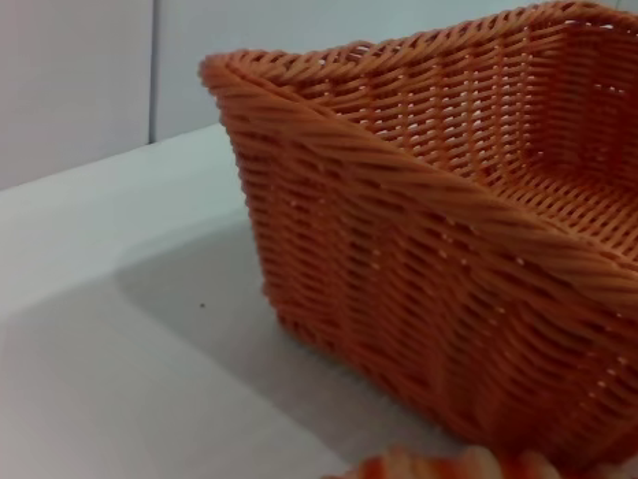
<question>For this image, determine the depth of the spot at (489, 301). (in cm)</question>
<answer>21.6 cm</answer>
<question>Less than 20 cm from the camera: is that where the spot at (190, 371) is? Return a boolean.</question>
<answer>false</answer>
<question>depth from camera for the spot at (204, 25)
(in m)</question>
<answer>0.450 m</answer>
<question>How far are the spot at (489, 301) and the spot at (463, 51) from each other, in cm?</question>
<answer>19.8 cm</answer>
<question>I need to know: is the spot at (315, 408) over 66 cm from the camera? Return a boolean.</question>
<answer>false</answer>
